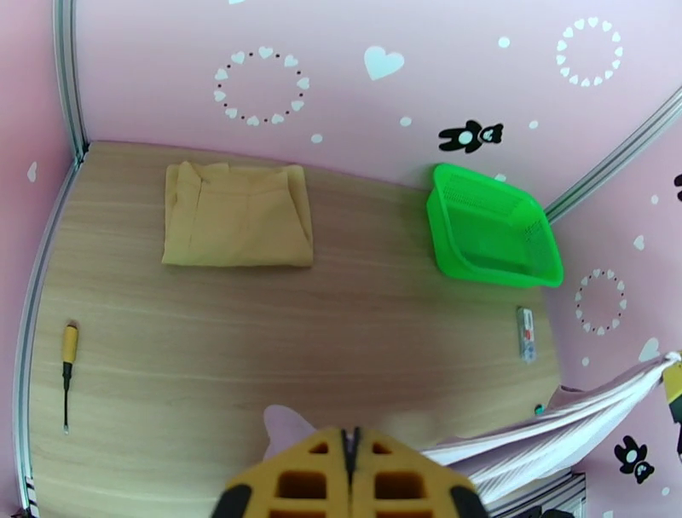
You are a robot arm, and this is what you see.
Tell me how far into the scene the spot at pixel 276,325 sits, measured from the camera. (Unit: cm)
54.4 cm.
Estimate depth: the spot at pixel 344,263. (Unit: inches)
25.3 in.
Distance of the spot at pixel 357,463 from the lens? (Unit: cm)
7.0 cm.
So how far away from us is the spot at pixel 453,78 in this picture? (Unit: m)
0.549 m.
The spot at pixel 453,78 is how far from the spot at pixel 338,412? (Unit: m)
0.592 m.
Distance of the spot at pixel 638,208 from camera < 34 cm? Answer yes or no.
No.
